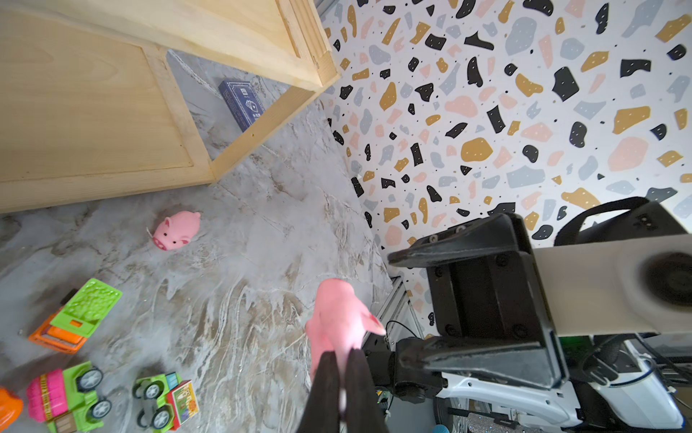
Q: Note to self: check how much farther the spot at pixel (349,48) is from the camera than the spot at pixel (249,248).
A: about 28.9 cm
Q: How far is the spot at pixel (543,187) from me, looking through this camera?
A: about 53.1 cm
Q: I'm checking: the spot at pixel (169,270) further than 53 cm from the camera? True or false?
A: false
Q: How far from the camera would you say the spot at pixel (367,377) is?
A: about 7.8 cm
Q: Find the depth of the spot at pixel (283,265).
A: about 39.4 cm
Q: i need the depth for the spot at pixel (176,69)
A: about 34.2 cm
